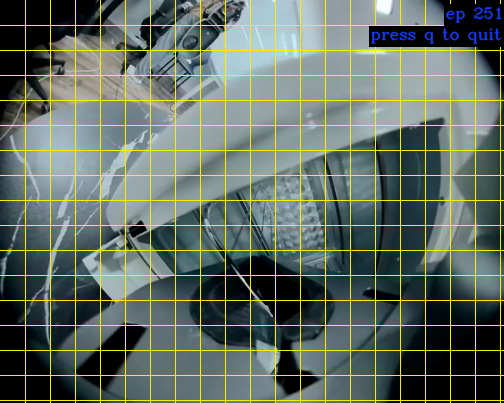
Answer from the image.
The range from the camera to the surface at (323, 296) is 4.6 cm.
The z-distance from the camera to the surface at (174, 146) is 3.1 cm.
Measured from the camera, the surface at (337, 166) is 19.9 cm away.
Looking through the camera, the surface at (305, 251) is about 32.4 cm away.
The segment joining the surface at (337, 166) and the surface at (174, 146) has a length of 25.4 cm.
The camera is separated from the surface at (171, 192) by 3.8 cm.
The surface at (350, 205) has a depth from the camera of 21.5 cm.
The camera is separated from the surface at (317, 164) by 24.1 cm.
